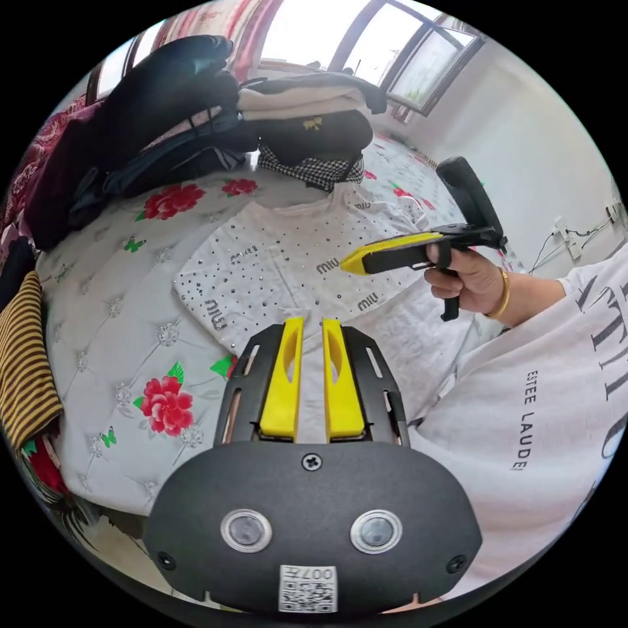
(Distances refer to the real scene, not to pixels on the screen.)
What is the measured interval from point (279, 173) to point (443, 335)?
1.825 feet

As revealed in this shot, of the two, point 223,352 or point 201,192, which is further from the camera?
point 201,192

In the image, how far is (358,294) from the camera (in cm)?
31.1

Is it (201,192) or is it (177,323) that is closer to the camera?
(177,323)

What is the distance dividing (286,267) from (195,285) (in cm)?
14.6

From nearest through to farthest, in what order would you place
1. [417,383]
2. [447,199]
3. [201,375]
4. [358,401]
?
[358,401]
[201,375]
[417,383]
[447,199]

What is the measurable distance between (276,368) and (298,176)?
1.653 ft

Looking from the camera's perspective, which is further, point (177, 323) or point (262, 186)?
point (262, 186)

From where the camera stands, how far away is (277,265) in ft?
0.944

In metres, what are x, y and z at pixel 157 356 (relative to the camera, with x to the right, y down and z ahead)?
(-0.215, 0.050, 0.192)

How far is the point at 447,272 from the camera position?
0.553ft

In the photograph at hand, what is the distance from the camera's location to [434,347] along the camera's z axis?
0.305 m

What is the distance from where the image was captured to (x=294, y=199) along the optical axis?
36.8 centimetres

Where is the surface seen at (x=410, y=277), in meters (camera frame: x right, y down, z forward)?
(0.208, -0.092, 0.366)

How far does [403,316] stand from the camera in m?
0.320

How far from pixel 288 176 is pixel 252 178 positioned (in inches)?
3.85

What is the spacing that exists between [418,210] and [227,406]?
0.608 meters

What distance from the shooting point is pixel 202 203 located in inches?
11.73

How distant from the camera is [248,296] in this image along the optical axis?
25.9 centimetres

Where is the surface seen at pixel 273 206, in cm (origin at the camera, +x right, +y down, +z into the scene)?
(-8.9, -23.9, 34.2)

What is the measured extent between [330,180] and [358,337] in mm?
485

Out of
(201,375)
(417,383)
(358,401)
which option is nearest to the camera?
(358,401)

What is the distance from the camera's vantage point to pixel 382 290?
0.329 meters
